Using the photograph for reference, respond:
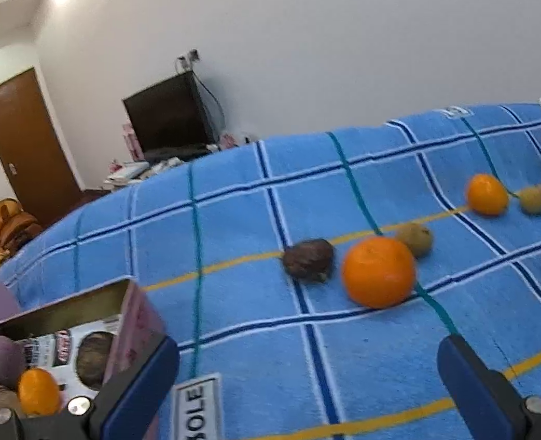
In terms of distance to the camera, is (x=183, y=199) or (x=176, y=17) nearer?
(x=183, y=199)

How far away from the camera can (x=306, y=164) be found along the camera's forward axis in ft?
1.021

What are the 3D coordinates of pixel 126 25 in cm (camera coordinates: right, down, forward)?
(-105.1, -138.0, 177.0)

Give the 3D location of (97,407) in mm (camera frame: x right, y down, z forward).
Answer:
(-47, 47, 64)

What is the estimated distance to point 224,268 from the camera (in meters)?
0.266

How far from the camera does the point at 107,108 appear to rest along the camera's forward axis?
8.036 ft

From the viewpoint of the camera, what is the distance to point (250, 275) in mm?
249

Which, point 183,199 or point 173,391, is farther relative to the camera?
point 183,199

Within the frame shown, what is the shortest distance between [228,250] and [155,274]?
0.076 meters

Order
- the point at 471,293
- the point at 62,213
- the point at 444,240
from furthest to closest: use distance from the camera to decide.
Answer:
the point at 62,213 → the point at 444,240 → the point at 471,293

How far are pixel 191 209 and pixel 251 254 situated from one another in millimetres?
87

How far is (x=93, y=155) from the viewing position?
311.4cm

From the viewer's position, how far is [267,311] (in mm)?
210

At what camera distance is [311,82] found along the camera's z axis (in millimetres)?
1307

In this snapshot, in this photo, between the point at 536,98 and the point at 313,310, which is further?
the point at 536,98

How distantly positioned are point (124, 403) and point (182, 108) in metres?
1.816

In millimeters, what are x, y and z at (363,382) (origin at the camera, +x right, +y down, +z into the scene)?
(47, 84, 144)

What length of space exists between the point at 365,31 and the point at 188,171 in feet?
3.524

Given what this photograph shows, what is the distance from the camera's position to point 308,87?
1.328 m

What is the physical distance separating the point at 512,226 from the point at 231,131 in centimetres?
166.5

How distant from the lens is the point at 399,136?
0.301 meters

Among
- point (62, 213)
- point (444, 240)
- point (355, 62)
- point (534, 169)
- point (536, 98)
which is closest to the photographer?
point (444, 240)

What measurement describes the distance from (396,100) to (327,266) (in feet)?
3.712
